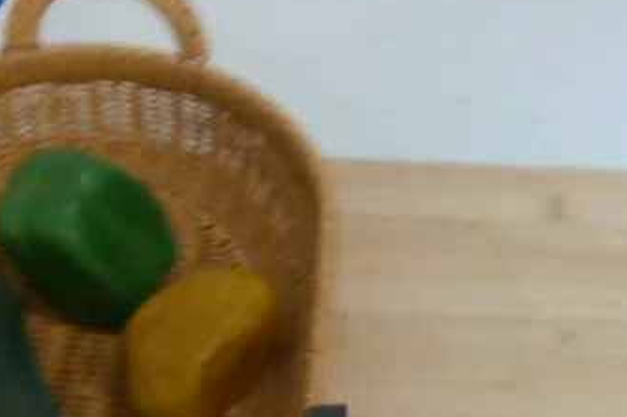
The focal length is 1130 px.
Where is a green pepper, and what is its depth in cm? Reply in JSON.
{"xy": [87, 233], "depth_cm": 54.5}
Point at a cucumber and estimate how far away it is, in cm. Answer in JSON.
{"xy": [8, 408], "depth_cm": 50.1}
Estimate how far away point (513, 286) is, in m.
0.640
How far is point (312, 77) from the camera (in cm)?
76.2
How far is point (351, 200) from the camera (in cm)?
67.3
